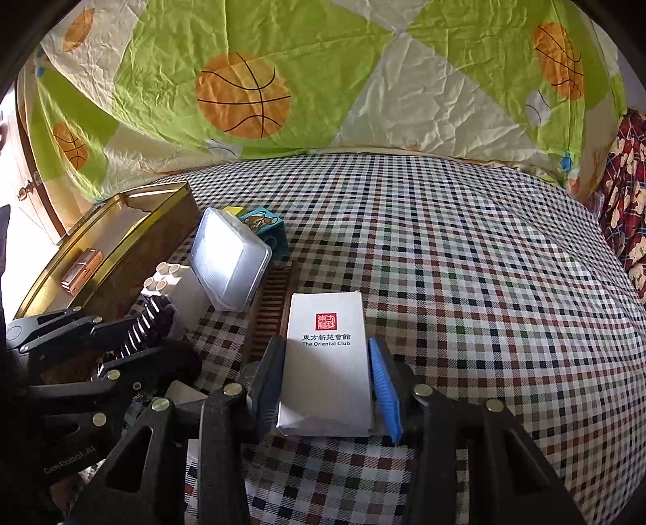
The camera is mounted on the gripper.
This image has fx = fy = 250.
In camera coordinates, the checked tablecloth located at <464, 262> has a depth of 19 cm.
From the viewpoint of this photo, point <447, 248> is 20 cm away.
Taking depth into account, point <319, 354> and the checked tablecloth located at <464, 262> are 15 cm apart.
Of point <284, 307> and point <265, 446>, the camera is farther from point <284, 307>.
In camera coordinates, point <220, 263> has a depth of 16 cm.
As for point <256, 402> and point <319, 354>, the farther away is point <319, 354>.
